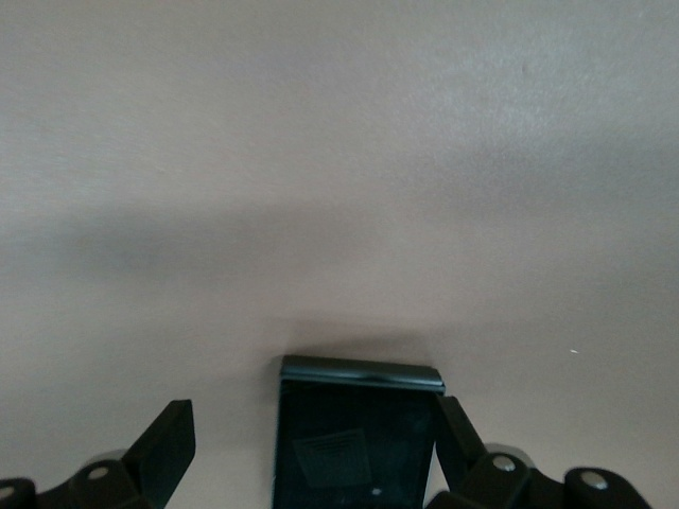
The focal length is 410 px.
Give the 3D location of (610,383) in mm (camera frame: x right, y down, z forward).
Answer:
(122, 58, 185)

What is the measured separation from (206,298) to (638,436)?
0.681 feet

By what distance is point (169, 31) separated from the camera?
0.501ft

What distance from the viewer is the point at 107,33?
5.97 inches

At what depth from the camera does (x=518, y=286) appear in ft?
0.57

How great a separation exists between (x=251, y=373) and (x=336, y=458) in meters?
0.05

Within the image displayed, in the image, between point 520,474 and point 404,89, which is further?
point 404,89

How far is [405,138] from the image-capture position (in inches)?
6.38

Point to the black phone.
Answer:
[357,434]

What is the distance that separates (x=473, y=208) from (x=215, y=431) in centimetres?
14.9

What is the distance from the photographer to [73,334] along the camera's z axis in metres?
0.17

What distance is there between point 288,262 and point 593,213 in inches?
5.07

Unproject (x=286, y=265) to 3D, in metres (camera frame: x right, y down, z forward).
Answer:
(-0.023, 0.004, 0.171)

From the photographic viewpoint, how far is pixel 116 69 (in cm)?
15.4

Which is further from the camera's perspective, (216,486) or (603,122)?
(216,486)

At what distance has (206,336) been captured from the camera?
0.576 ft

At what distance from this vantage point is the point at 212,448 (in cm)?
18.5
